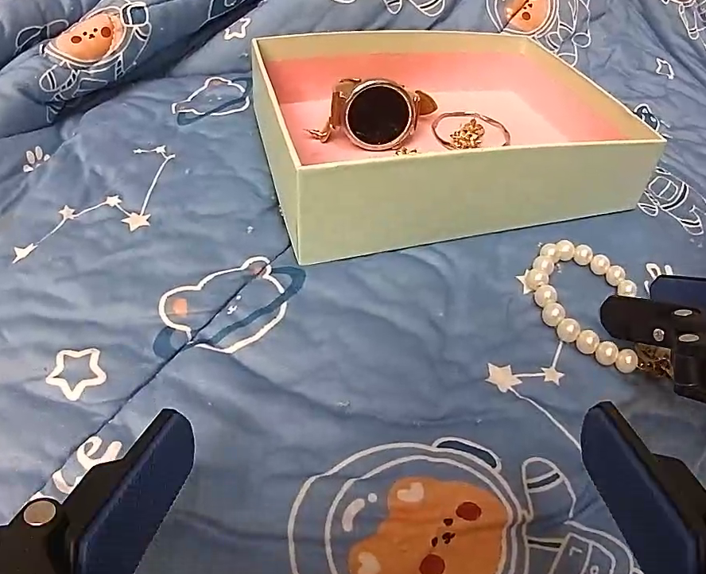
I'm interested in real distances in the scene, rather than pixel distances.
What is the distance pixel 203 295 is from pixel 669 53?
0.48 meters

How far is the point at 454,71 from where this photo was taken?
0.31 meters

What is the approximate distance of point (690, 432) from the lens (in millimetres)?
149

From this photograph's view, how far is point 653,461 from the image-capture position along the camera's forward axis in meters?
0.08

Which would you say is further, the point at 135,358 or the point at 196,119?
the point at 196,119

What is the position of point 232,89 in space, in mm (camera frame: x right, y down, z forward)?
(-82, -130, 298)

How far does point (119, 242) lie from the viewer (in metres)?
0.19

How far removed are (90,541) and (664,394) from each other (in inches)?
7.63

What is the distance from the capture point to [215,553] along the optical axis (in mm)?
113

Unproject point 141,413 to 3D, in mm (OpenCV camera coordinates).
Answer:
(-68, 40, 141)

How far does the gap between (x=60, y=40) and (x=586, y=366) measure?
33.7 centimetres

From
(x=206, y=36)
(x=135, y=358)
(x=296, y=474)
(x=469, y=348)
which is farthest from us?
(x=206, y=36)

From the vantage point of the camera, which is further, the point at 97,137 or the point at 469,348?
the point at 97,137

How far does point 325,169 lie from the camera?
0.17 meters

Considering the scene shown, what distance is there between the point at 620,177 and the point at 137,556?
0.26 metres

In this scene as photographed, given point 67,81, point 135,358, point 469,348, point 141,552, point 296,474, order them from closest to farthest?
point 141,552
point 296,474
point 135,358
point 469,348
point 67,81

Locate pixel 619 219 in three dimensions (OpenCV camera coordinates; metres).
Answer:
(0.147, -0.037, 0.239)

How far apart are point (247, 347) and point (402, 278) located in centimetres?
6.9

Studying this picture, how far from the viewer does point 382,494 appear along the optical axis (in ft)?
0.43

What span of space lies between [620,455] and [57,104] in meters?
0.32

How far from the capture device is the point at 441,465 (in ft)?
0.46

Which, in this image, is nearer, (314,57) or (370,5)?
(314,57)

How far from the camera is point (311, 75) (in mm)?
287
